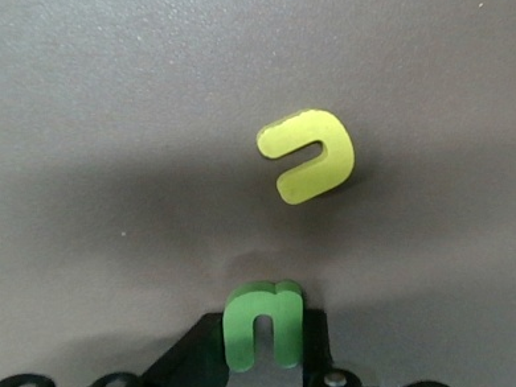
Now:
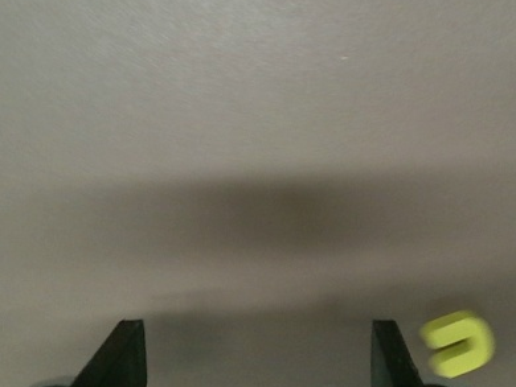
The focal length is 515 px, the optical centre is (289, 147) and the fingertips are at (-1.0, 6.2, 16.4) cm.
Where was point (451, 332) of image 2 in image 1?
[296, 131]
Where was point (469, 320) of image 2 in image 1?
[319, 112]
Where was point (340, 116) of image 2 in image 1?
out of view
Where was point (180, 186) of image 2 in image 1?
out of view
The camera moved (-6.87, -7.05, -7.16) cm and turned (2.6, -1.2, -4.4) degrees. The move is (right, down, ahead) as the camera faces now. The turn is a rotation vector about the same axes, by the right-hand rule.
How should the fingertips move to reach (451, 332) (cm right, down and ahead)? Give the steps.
In image 1: (296, 131)
Lens distortion: small
With the camera's turn undone = (296, 131) rotated by (-2.6, 1.2, 4.4) degrees = (307, 155)
Disparity in y = 155 - 332 = -177 px
Pixels from centre = 155 - 147 = 8 px
Depth = (focal length * move down - pixels from centre * move ahead) / disparity = (515 * (-7.05) - 8 * (-7.16)) / (-177) = (-3630.75 - (-57.28)) / (-177) = -3573.47 / (-177) = 20.2 cm
Right of the camera: about 6.4 cm
Down from the camera: about 7.4 cm
Offset = (right, down, depth) - fingertips = (6.4, 7.4, 20.2) - (-1.0, 6.2, 16.4) = (7.4, 1.2, 3.8) cm
Would closing now pinch that exact spot? no
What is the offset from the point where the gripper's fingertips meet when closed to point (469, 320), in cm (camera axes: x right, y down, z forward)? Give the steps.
In image 1: (319, 112)
Lens distortion: small
With the camera's turn undone = (319, 112) rotated by (-2.6, 1.2, 4.4) degrees = (331, 138)
Disparity in y = 138 - 320 = -182 px
Pixels from centre = 138 - 147 = -9 px
Depth = (focal length * move down - pixels from centre * move ahead) / disparity = (515 * (-7.05) - (-9) * (-7.16)) / (-182) = (-3630.75 - 64.44) / (-182) = -3695.19 / (-182) = 20.3 cm
Right of the camera = (x - centre x) * depth / focal length = (469 - 289) * 20.3 / 515 = 7.1 cm
Down from the camera = (y - centre y) * depth / focal length = (320 - 147) * 20.3 / 515 = 6.8 cm
Offset = (right, down, depth) - fingertips = (7.1, 6.8, 20.3) - (-1.0, 6.2, 16.4) = (8.1, 0.6, 3.9) cm
Would closing now pinch that exact spot? no
